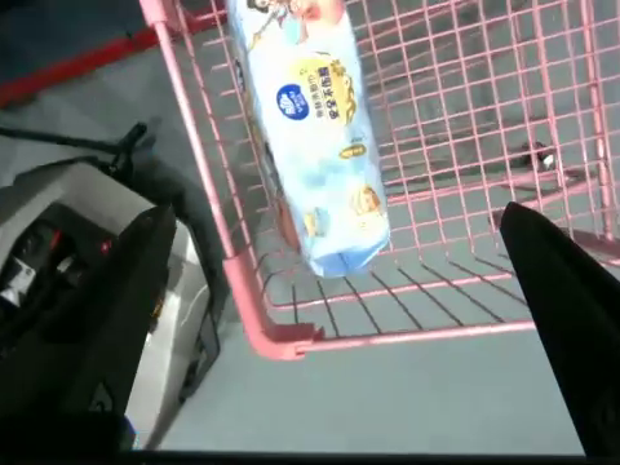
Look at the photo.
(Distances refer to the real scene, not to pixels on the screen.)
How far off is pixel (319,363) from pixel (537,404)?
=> 0.524 metres
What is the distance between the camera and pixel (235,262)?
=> 0.306 metres
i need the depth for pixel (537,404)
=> 1.000 metres
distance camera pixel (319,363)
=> 1.026 metres
